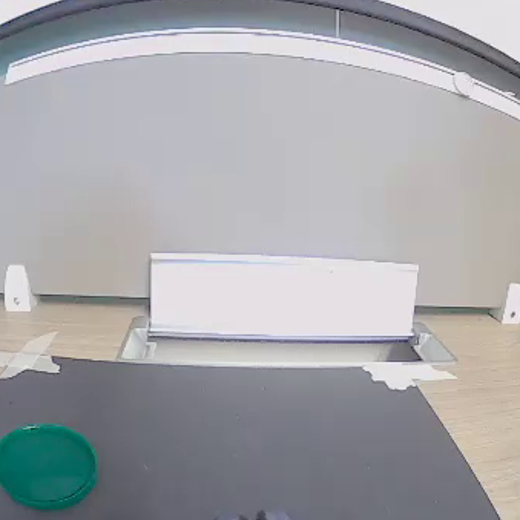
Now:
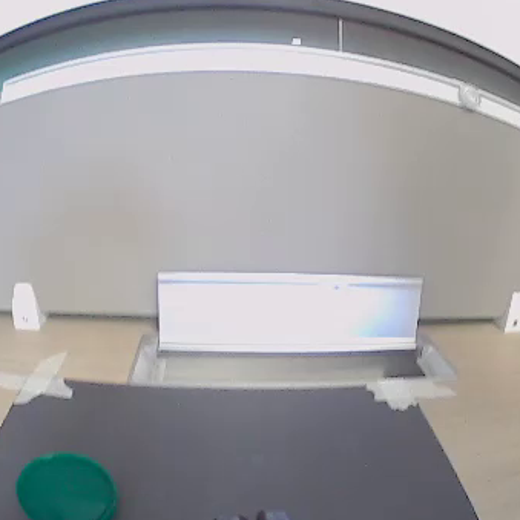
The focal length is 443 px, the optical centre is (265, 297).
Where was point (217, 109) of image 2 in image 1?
[215, 91]
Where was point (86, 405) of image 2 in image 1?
[73, 380]
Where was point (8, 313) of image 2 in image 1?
[0, 296]
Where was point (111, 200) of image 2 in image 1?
[107, 179]
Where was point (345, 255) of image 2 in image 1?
[341, 238]
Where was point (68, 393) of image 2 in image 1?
[55, 369]
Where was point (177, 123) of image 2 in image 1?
[176, 104]
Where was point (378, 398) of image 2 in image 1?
[375, 378]
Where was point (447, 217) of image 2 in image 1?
[443, 203]
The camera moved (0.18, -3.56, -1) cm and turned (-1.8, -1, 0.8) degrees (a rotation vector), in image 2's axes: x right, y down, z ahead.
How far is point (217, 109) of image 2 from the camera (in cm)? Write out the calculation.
Same point in image 1: (215, 91)
Lens distortion: too large to triangulate
Depth by eye ~ 42.3 cm
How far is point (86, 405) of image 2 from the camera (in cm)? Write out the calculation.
Same point in image 1: (73, 380)
Lens distortion: too large to triangulate
Depth by eye ~ 36.0 cm
